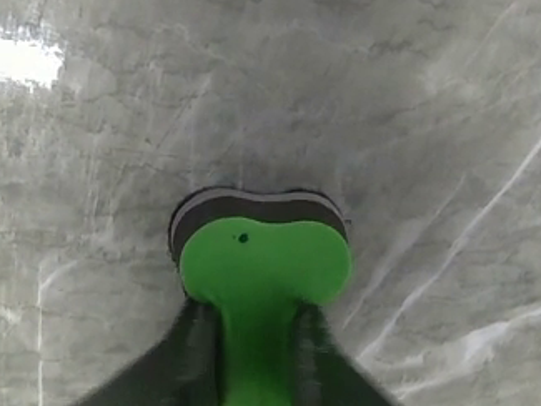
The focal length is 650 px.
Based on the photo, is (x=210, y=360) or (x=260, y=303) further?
(x=260, y=303)

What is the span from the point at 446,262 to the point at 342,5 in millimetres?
68

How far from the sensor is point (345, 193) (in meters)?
0.145

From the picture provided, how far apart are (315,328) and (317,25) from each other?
0.058 m

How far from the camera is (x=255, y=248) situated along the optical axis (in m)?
0.127

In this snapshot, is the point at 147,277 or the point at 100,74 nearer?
the point at 100,74

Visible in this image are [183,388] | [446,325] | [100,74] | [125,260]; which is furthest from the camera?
[446,325]

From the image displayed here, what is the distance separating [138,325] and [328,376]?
0.230ft

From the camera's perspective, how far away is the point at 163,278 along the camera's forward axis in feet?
0.489

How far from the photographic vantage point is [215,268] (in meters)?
0.128

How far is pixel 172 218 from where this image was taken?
141mm

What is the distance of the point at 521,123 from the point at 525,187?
0.016 meters

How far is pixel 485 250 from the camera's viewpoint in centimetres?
15.8

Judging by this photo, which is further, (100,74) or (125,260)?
(125,260)

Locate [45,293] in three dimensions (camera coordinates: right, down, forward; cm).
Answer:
(-5.0, 2.0, 14.7)

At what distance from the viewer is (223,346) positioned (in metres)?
0.131

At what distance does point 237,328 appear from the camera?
0.435ft

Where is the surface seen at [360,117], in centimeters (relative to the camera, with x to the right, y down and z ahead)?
(1.9, -1.8, 13.6)

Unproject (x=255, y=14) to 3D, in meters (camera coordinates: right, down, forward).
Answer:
(-0.003, -0.035, 0.123)

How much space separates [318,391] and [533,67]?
87 millimetres

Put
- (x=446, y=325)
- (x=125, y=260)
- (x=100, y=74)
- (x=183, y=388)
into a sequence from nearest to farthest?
(x=183, y=388) → (x=100, y=74) → (x=125, y=260) → (x=446, y=325)

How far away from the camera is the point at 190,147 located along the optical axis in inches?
5.29

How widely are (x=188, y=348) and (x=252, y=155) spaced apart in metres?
0.046
